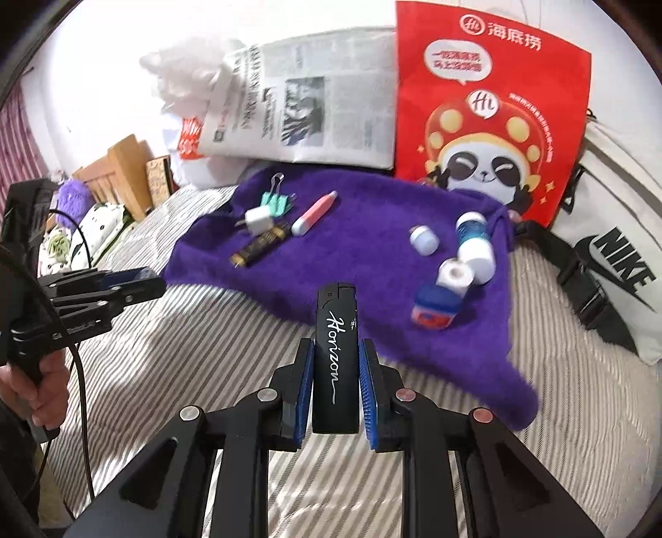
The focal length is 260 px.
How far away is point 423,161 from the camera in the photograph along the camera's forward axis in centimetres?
27.4

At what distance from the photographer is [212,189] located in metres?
0.415

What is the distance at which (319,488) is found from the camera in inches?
4.90

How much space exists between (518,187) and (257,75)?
38.2cm

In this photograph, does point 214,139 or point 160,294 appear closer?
point 160,294

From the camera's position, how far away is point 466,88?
0.189m

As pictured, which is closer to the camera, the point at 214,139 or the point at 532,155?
the point at 532,155

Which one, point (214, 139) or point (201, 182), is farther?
point (201, 182)

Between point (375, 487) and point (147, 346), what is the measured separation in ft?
0.784

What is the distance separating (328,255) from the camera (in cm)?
25.9

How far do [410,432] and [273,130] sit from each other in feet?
1.196

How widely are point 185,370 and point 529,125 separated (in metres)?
0.419

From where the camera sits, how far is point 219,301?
9.27 inches

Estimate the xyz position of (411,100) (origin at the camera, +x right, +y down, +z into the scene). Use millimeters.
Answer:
(86, -208, 230)

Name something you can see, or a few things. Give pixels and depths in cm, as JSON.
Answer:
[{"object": "small blue-lidded tub", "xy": [435, 308], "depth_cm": 17.5}, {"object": "white cap", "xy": [424, 239], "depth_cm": 24.0}, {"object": "blue bottle", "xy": [476, 242], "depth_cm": 20.8}, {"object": "black lighter", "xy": [336, 356], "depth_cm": 11.5}, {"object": "purple towel", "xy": [364, 248], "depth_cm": 26.2}, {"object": "white roll", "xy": [455, 275], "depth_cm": 19.1}]

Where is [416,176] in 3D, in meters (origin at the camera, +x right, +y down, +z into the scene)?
(0.102, -0.134, 0.293)

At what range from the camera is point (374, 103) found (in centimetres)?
25.2

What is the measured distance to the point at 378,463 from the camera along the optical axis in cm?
13.4
